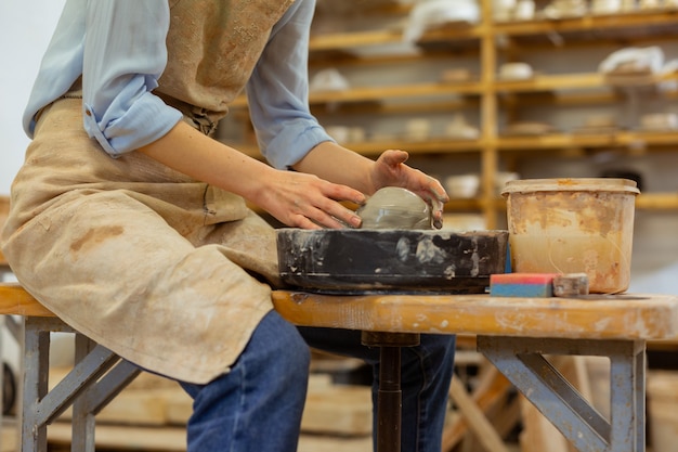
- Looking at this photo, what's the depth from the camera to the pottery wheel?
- 205 cm.
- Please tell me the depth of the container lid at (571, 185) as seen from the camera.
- 219 cm.
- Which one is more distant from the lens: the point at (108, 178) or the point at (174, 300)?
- The point at (108, 178).
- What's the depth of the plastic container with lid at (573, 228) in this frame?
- 218 cm.
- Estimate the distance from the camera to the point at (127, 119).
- 224 cm.
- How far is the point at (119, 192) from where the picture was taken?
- 229 cm.
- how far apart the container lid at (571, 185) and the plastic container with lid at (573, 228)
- 7 cm.
